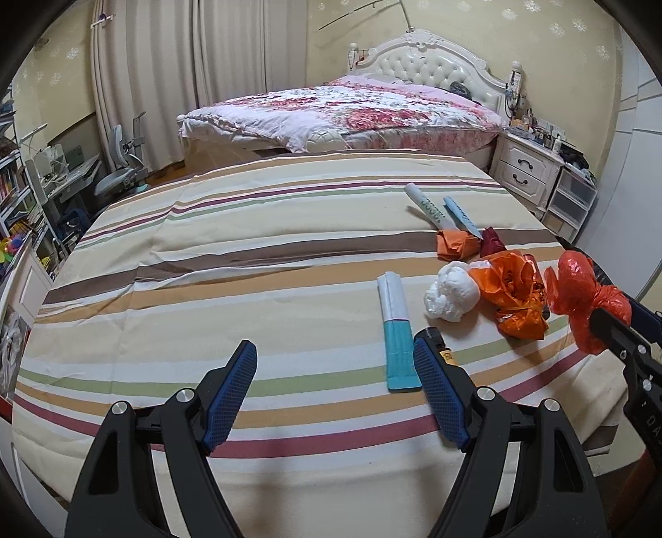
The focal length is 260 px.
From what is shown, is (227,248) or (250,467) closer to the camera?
(250,467)

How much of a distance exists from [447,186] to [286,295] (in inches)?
11.74

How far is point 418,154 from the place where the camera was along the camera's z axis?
433mm

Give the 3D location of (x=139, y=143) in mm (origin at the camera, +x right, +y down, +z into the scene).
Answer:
(-1646, -1134, 1437)

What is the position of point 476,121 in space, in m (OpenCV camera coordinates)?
(0.806, -0.893, 1.077)

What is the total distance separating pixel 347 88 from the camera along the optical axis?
1.673m

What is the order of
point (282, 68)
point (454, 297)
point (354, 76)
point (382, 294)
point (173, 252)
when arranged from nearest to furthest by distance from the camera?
point (454, 297) < point (382, 294) < point (173, 252) < point (354, 76) < point (282, 68)

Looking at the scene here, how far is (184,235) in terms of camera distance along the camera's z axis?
0.262 m

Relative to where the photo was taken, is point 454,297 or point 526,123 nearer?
point 454,297

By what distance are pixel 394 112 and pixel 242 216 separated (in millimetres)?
792

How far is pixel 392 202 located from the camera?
0.989 feet

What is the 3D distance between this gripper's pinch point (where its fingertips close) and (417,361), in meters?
0.044

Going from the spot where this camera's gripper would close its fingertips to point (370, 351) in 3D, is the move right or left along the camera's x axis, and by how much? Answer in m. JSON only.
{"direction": "right", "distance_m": 0.025}

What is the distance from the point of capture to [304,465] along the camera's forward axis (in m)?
0.117

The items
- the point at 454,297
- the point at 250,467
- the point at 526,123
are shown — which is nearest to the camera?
the point at 250,467

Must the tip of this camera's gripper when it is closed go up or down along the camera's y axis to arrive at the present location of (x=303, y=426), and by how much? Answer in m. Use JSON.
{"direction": "down", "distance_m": 0.055}

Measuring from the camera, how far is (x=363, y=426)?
0.134 metres

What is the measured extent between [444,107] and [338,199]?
1366mm

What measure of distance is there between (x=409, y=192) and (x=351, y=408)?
23.8 cm

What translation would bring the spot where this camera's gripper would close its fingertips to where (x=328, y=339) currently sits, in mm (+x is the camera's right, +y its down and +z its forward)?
(-4, 9, 47)

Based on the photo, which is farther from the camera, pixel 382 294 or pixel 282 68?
pixel 282 68

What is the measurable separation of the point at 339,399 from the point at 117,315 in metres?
0.225

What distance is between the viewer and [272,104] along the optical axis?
0.963 m

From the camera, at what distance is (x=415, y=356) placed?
111mm

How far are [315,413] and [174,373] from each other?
108 millimetres

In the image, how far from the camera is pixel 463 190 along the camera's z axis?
33.5 centimetres

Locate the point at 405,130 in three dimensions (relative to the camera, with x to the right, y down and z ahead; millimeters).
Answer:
(240, -502, 735)
